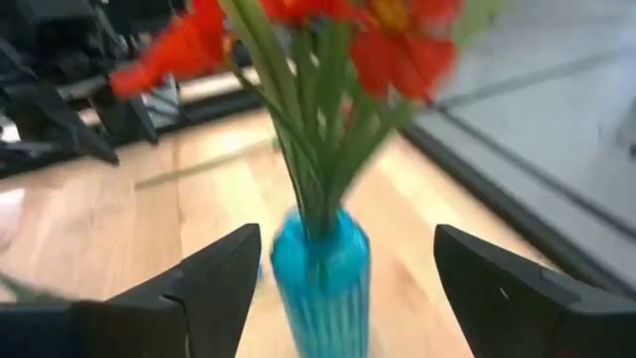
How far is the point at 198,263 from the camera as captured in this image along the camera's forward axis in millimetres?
73

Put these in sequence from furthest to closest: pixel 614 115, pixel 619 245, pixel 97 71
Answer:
1. pixel 614 115
2. pixel 619 245
3. pixel 97 71

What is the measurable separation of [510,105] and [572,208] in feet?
2.948

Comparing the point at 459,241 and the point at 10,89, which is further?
the point at 10,89

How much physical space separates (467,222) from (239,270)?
11.19 inches

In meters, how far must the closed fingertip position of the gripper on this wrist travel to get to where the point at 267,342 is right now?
0.176

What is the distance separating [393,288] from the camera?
26.8 centimetres

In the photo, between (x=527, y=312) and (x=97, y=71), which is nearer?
(x=527, y=312)

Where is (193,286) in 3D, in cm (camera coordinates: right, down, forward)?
(-2.5, 2.1, 6.2)

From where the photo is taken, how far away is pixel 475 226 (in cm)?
31.0

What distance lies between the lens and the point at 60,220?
364 mm

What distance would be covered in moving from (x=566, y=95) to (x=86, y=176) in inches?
104.38

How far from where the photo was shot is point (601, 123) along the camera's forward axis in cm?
186.3

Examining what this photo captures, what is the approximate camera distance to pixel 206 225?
341 mm

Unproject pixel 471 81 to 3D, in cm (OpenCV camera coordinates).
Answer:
(113.1, -74.2, 238.0)

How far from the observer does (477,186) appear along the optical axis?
0.335 m

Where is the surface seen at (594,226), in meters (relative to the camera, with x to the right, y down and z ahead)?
(1.169, 0.193, 1.350)

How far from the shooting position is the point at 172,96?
0.527m

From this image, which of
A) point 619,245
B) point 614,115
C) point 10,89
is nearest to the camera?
point 10,89

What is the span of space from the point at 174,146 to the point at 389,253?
339mm

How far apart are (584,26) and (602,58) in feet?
2.513

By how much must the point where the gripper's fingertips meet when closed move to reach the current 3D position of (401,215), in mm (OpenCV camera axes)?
(73, 17, 219)

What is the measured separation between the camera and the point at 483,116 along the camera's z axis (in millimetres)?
2015

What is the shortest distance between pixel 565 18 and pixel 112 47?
426.8 cm

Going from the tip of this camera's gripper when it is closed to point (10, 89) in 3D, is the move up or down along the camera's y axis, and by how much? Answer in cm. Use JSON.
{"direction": "up", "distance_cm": 8.6}

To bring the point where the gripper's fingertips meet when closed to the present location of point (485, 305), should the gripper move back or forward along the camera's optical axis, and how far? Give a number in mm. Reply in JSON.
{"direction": "back", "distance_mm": 31}
